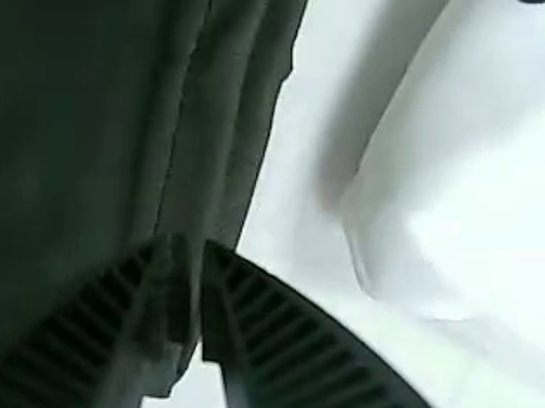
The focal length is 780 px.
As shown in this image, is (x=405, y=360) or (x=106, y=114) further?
(x=405, y=360)

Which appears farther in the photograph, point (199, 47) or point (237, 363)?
point (199, 47)

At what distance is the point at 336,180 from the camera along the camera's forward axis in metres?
0.201

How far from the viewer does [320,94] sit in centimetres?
19.3

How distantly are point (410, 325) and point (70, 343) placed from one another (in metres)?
0.131

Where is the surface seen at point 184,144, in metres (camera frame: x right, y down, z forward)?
(-0.021, -0.014, 0.180)

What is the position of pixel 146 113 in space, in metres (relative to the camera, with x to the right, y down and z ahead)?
(-0.029, -0.021, 0.178)

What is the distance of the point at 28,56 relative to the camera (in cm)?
17.3

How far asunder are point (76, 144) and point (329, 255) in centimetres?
7.3

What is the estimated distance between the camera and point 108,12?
0.171 meters

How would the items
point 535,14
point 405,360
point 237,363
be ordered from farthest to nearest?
point 405,360 → point 535,14 → point 237,363

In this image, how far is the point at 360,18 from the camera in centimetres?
18.7

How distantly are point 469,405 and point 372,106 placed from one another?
92mm

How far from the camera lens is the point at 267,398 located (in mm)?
97

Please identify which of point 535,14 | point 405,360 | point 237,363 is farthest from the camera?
point 405,360

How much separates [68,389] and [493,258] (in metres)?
0.111

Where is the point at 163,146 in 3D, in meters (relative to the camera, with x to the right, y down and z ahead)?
(-0.025, -0.013, 0.180)

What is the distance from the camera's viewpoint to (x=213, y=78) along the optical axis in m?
0.176

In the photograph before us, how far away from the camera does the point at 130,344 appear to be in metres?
0.109

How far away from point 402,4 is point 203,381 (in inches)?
4.52

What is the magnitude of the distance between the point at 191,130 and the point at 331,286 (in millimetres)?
62

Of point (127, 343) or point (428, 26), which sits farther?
point (428, 26)

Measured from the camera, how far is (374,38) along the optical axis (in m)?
0.189
